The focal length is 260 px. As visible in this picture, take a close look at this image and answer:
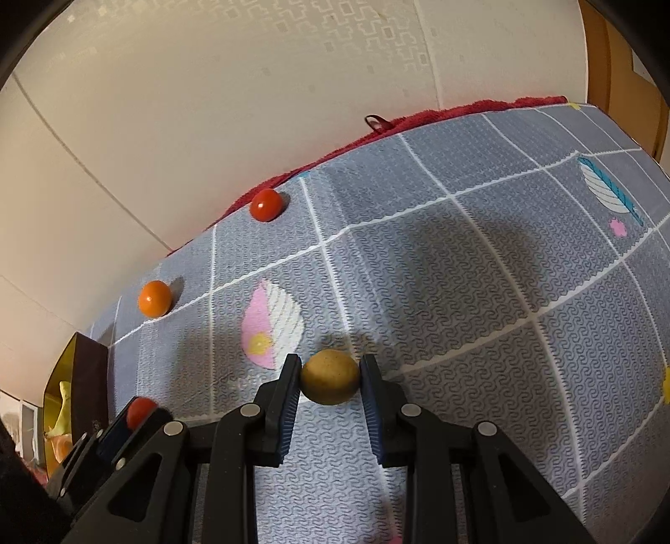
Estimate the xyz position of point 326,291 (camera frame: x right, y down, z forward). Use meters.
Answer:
(-0.002, -0.001, 0.167)

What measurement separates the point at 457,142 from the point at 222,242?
0.249m

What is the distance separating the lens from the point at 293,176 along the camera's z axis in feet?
0.833

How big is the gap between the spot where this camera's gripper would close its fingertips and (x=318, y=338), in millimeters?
26

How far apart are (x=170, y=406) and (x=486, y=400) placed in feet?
0.727

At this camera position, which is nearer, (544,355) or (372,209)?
(544,355)

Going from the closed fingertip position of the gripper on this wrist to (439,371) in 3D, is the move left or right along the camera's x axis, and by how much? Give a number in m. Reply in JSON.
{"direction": "right", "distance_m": 0.055}

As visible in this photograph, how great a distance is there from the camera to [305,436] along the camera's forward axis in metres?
0.125

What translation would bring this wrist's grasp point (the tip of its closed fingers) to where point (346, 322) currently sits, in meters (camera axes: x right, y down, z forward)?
(0.009, -0.018, 0.022)

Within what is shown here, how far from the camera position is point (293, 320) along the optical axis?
165mm

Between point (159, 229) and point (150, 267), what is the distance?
0.077 m

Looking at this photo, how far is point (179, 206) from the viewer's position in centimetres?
26.4

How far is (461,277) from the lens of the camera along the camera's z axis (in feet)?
0.452

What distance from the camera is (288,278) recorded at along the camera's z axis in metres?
0.183

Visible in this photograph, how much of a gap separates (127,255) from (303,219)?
0.286 m

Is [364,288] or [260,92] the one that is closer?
[364,288]

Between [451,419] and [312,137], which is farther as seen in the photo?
[312,137]

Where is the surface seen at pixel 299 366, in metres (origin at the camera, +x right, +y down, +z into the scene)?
(-0.014, 0.035, 0.115)

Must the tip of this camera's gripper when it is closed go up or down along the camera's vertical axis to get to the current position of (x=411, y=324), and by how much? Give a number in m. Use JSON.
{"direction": "up", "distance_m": 0.018}

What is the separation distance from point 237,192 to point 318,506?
306mm

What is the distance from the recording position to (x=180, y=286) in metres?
0.233

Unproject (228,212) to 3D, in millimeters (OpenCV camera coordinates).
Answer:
(-116, -92, 271)

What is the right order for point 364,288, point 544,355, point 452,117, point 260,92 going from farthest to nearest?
1. point 452,117
2. point 260,92
3. point 364,288
4. point 544,355

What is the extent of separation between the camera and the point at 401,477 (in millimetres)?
99

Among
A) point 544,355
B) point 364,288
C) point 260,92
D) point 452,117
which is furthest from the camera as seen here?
point 452,117

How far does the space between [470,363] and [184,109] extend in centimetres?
31.0

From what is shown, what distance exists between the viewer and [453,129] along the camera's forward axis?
19.7cm
